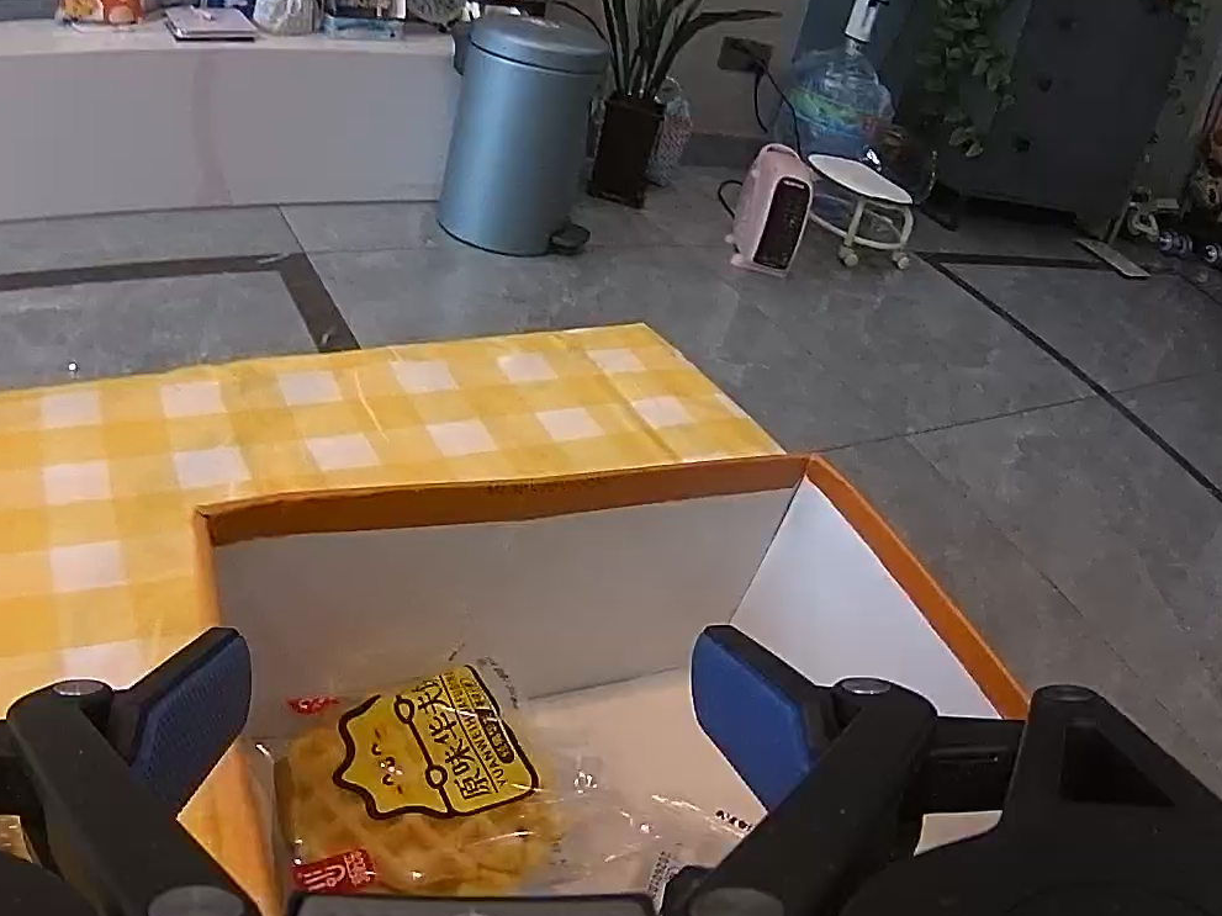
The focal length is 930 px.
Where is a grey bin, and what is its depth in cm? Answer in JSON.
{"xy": [529, 70], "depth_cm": 144.2}
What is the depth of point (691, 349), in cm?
145.6
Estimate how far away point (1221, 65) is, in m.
3.015
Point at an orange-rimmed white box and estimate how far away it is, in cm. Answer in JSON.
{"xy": [585, 582], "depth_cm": 30.2}
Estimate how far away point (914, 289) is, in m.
1.930
